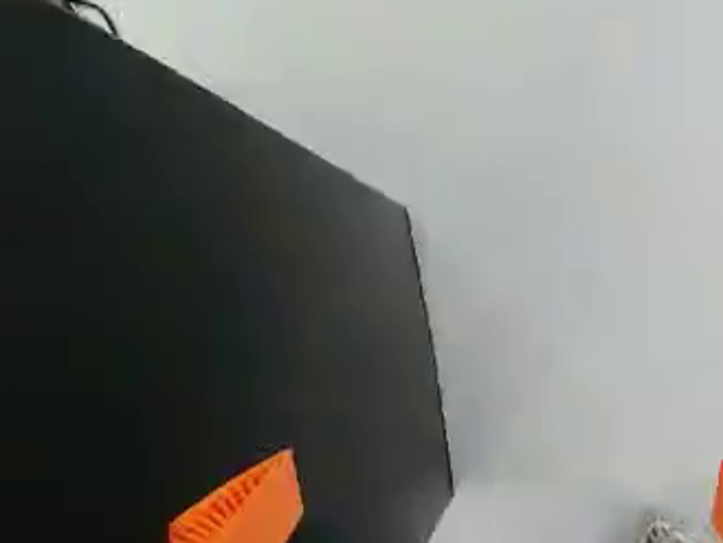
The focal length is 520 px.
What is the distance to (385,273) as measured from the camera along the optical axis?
0.700m

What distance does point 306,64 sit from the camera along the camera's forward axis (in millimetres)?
918

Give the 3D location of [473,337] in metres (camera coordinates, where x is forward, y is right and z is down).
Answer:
(0.795, 0.167, 0.099)

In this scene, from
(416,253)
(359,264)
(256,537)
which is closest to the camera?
(256,537)

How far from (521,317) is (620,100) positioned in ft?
1.142

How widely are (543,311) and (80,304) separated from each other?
2.021 ft

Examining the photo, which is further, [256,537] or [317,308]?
[317,308]

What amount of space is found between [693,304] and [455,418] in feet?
1.315

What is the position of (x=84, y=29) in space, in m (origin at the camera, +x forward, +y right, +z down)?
(0.326, -0.130, -0.115)

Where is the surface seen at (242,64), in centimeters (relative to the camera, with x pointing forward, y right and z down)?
(95.5, -16.8, -31.1)

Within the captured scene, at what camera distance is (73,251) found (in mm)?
290

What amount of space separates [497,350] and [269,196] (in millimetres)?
450

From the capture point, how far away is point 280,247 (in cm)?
46.4

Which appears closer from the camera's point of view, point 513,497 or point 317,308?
point 317,308

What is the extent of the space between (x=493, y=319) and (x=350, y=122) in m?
0.374

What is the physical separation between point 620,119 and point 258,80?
56.0cm

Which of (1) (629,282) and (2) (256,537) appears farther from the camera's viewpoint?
(1) (629,282)

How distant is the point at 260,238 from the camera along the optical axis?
442 mm

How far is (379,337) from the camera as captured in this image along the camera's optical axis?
634mm

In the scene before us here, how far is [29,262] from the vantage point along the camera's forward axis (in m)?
0.268

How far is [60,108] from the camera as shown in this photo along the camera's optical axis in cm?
30.1

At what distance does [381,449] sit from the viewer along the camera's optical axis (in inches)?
22.62

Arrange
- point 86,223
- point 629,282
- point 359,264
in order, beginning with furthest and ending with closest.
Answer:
point 629,282
point 359,264
point 86,223
